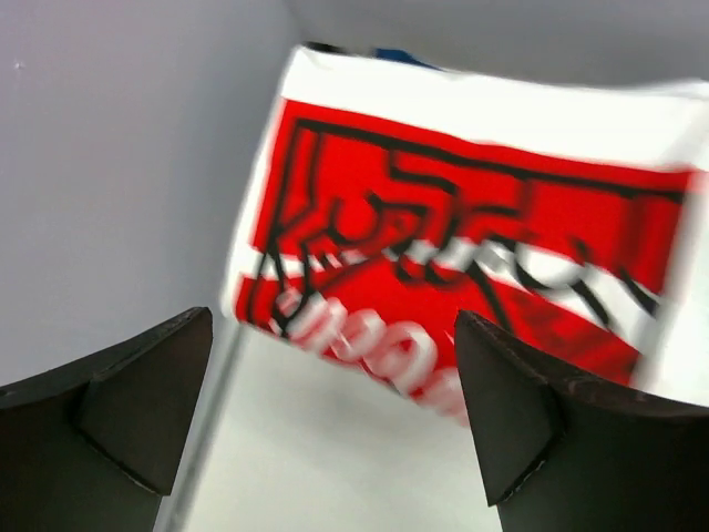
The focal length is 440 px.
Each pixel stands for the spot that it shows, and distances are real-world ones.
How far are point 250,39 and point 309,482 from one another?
1.118 feet

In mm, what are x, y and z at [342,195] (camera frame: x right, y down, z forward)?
(-2, -48, 283)

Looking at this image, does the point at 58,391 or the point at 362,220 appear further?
the point at 362,220

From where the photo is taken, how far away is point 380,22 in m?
0.331

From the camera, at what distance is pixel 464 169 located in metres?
0.262

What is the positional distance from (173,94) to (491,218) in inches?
8.24

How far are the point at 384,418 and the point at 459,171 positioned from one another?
191 mm

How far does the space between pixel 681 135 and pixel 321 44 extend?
0.935 ft

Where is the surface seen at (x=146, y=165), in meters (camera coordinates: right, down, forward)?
(-0.124, -0.065, 0.268)

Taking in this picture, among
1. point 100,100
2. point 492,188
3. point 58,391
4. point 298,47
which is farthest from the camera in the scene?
point 298,47

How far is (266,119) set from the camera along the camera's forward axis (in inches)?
14.67

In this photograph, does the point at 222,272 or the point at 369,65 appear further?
the point at 222,272

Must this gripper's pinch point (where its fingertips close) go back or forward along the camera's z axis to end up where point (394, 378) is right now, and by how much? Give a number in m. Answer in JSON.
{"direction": "forward", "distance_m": 0.109}

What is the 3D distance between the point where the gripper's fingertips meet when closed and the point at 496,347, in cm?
6.1

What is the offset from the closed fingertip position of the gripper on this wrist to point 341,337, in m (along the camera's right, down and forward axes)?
(0.003, 0.025, 0.121)

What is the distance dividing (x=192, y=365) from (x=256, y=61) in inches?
10.98

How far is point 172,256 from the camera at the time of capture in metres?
0.319

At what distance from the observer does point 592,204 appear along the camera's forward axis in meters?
0.239

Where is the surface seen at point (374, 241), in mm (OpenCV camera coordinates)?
(18, -18, 273)

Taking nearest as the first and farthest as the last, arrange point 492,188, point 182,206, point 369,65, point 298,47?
point 492,188 < point 369,65 < point 182,206 < point 298,47

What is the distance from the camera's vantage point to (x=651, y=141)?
234mm

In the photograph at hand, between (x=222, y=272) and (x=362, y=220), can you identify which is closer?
(x=362, y=220)

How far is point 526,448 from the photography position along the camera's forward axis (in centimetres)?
8.8

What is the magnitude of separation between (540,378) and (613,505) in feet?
0.085

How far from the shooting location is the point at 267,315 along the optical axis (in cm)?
29.0

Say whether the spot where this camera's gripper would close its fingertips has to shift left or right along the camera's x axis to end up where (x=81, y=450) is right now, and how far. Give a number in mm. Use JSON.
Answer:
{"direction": "left", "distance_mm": 43}

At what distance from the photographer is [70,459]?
7.6 centimetres
